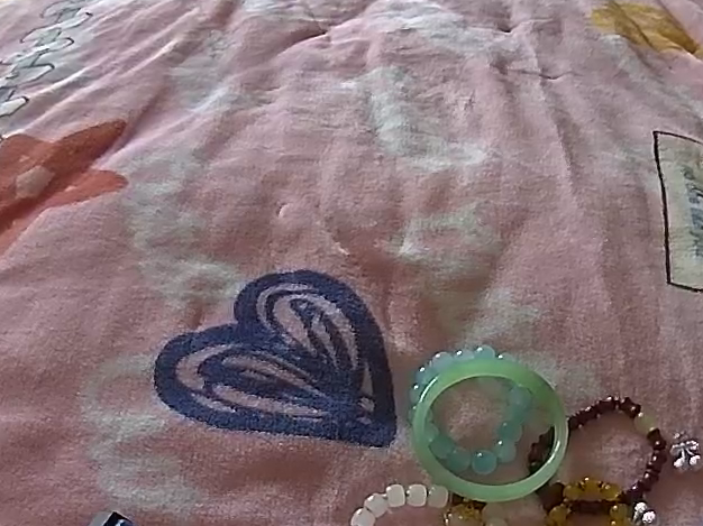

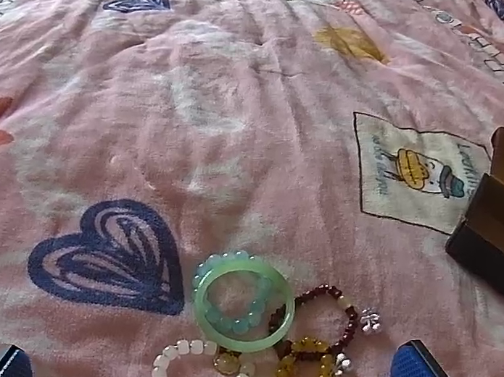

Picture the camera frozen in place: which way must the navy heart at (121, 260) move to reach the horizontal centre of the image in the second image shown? right
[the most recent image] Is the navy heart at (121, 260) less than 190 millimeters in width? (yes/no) yes
